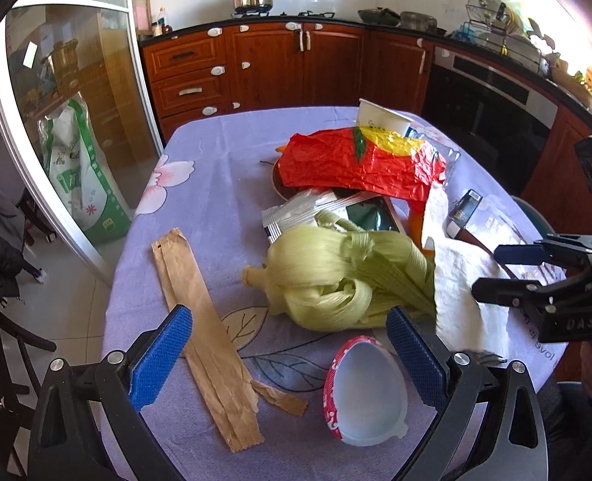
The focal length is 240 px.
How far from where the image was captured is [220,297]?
181 millimetres

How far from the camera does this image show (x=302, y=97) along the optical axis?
1.192 meters

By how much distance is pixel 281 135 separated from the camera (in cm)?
37.0

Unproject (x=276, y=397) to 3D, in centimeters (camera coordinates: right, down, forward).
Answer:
(-1.2, 10.2, 13.0)

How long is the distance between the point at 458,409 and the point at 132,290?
0.782ft

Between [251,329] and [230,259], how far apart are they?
0.225ft

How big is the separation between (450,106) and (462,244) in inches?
36.59

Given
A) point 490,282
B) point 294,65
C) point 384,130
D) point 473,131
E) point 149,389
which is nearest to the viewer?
point 149,389

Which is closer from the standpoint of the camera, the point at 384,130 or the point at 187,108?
the point at 384,130

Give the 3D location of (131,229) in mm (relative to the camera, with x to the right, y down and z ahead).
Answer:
(-190, -14, 230)

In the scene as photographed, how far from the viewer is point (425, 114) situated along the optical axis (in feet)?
2.872

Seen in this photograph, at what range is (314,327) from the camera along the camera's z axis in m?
0.133

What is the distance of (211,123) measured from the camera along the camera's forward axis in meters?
0.421

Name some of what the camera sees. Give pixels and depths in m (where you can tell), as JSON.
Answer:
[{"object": "purple flowered tablecloth", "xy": [216, 191], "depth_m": 0.270}, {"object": "glass sliding door", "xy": [73, 117]}, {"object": "red-rimmed plastic lid", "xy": [361, 390], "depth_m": 0.126}, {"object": "oven", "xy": [486, 105]}, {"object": "brown paper sleeve", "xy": [202, 332], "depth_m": 0.158}]

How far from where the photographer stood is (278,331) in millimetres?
163

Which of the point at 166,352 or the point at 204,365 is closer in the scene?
the point at 166,352

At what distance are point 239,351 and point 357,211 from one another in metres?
0.149

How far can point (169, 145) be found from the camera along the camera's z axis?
36.6cm
